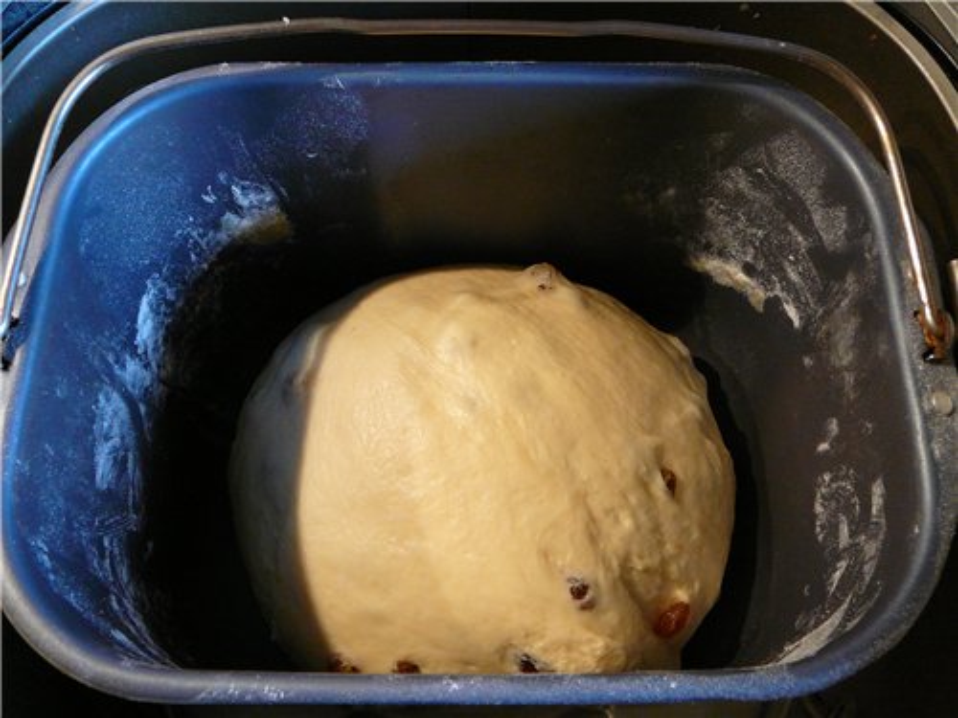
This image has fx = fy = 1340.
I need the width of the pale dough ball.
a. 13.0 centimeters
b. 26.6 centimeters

a

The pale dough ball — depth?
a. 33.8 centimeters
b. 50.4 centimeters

a

